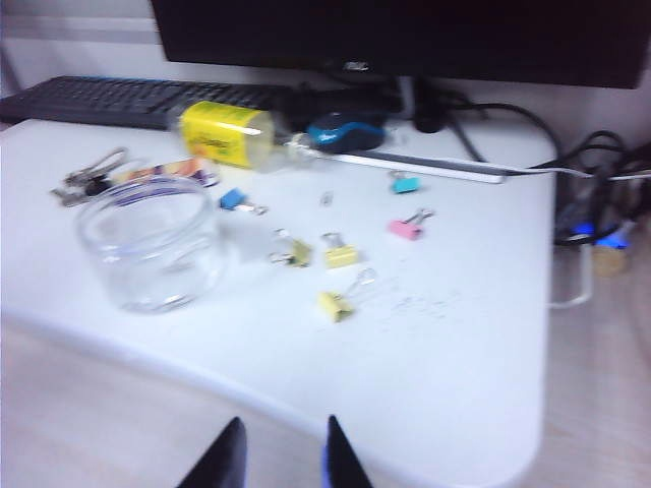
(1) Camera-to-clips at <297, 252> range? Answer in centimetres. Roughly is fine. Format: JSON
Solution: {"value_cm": 40}
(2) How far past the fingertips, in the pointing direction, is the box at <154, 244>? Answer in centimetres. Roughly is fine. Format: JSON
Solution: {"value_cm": 24}
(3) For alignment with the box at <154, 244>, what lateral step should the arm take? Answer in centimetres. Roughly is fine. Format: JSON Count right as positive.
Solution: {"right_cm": -13}
